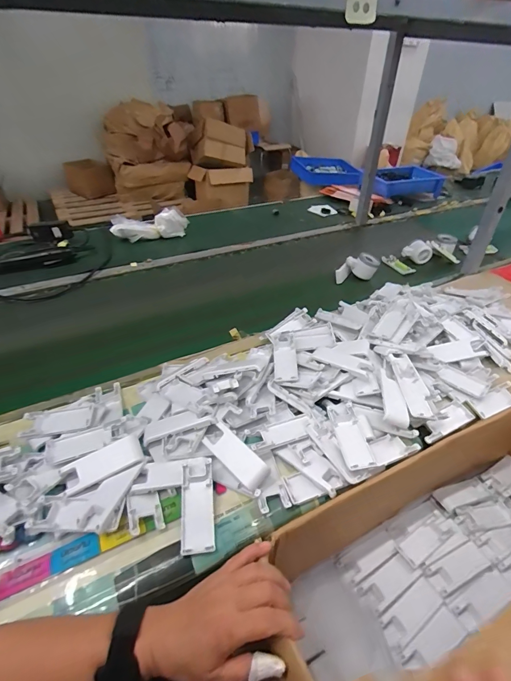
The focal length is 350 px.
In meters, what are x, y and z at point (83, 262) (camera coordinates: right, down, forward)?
(-0.468, -0.213, 0.970)

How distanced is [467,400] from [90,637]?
592 millimetres

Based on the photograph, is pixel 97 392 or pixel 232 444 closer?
pixel 232 444

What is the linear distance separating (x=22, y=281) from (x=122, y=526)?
2.367 feet

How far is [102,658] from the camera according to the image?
320 millimetres

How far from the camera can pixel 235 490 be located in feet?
1.54

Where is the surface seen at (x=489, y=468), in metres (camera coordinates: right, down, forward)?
(0.449, 0.244, 0.676)

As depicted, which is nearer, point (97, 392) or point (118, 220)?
point (97, 392)

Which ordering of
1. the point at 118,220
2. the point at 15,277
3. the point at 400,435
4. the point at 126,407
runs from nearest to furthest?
the point at 400,435, the point at 126,407, the point at 15,277, the point at 118,220

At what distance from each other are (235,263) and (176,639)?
882 millimetres

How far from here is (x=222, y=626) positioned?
32.2cm

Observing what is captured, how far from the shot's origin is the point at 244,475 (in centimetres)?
46.7

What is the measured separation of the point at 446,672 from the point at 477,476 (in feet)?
1.61

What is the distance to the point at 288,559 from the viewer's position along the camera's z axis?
45.3 centimetres

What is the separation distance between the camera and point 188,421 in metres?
0.52

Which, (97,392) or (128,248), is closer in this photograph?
(97,392)

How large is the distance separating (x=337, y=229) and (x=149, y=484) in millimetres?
1057

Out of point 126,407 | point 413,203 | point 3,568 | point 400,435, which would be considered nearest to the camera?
point 3,568

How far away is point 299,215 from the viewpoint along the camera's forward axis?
128.3 cm

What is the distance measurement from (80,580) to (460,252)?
1.23 meters

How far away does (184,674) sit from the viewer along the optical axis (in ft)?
1.04

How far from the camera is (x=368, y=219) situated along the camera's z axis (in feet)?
4.19

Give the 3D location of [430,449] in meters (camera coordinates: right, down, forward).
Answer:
(0.249, 0.153, 0.503)
